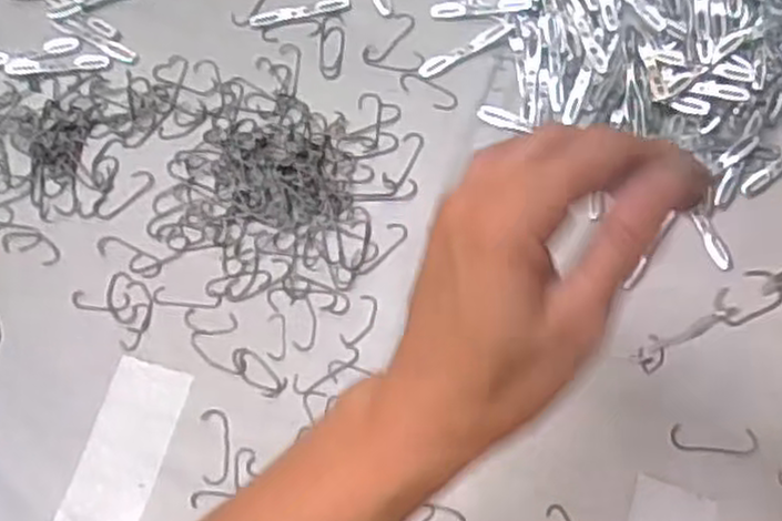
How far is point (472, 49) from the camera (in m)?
0.556
